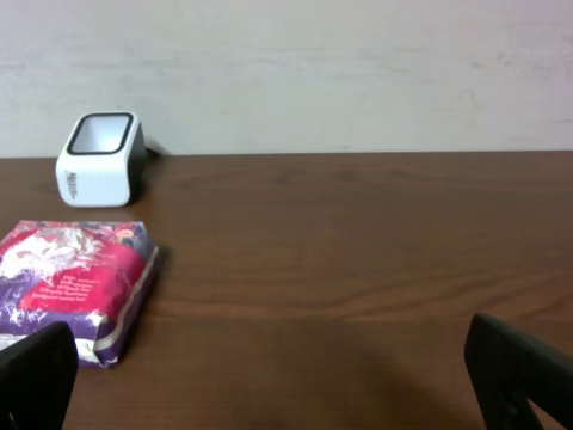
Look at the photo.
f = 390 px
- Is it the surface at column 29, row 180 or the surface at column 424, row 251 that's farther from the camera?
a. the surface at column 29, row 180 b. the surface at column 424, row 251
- a.
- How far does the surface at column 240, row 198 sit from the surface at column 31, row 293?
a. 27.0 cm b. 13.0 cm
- a.
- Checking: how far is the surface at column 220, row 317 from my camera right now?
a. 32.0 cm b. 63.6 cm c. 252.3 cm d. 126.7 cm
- a.
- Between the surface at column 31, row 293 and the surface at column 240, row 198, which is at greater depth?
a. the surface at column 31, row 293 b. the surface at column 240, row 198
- b.
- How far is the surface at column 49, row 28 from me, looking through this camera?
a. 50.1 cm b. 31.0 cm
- a.
